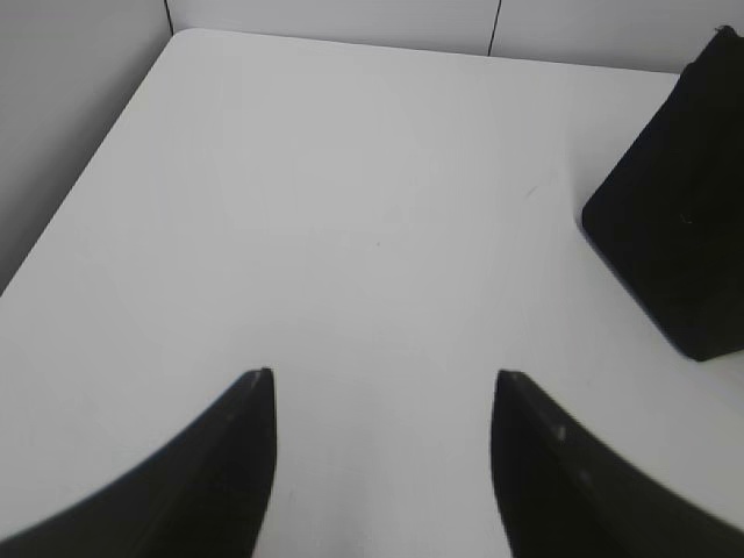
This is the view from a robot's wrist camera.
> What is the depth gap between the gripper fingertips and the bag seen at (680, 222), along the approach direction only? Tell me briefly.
11.0 inches along the approach axis.
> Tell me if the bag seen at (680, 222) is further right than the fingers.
yep
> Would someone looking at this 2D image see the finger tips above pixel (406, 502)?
Yep.
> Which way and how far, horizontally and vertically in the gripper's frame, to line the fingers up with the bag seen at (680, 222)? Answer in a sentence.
You'd move 8.2 inches to the right and 1.8 inches down.
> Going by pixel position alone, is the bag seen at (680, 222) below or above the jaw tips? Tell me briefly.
The bag seen at (680, 222) appears above the jaw tips in the camera image.
